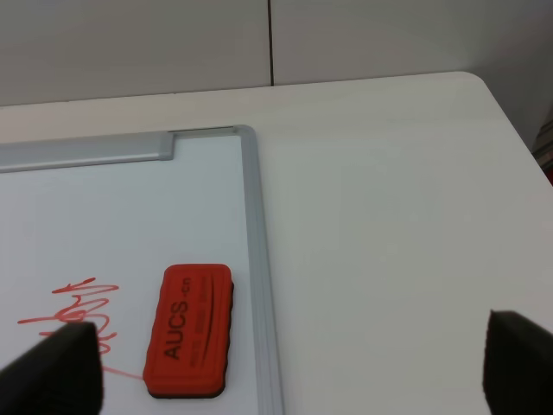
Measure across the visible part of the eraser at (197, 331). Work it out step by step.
True size ≈ 5.6 cm
Edge pixels: (153, 326), (229, 335)
Size in pixels = √((229 - 153)² + (335 - 326)²) = 77 px
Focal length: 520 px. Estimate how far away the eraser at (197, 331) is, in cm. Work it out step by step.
Distance from the camera = focal length × true size / size in pixels = 520 × 5.6 / 77 = 37.8 cm
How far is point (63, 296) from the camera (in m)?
0.45
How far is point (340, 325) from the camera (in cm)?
42.0
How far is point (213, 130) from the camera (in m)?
0.59
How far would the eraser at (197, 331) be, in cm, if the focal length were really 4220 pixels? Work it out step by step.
Distance from the camera = focal length × true size / size in pixels = 4220 × 5.6 / 77 = 306.9 cm
